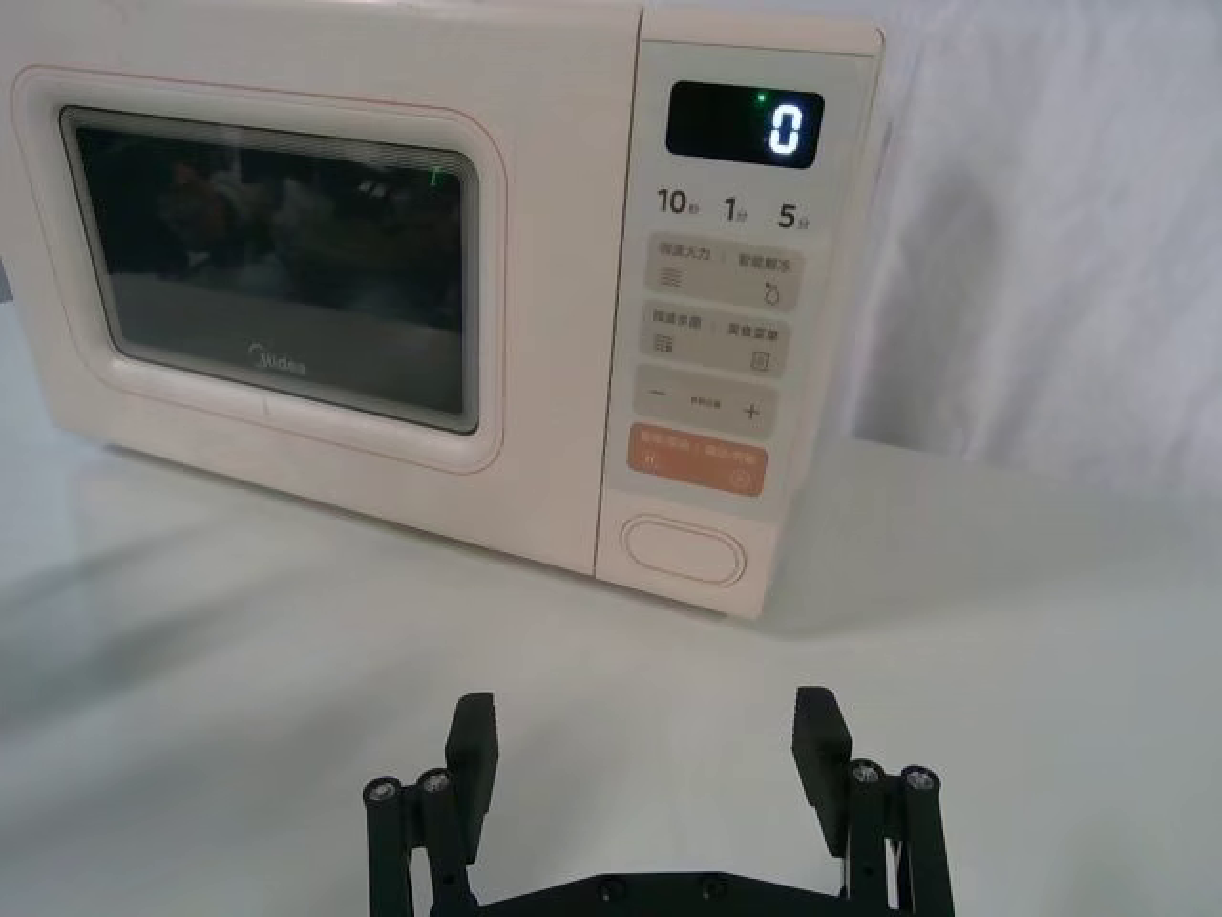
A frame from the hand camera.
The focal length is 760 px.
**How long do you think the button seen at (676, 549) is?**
It's 56 millimeters long.

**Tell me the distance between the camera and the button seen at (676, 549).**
340 millimeters from the camera.

